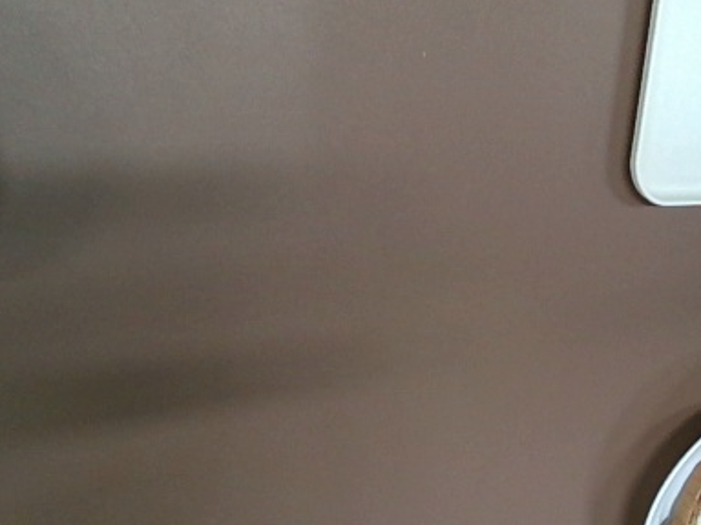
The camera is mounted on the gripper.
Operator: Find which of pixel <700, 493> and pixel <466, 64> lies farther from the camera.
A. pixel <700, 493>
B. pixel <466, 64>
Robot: A
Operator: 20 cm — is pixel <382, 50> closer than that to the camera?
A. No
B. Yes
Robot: A
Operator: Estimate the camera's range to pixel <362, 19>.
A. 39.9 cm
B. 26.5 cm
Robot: A
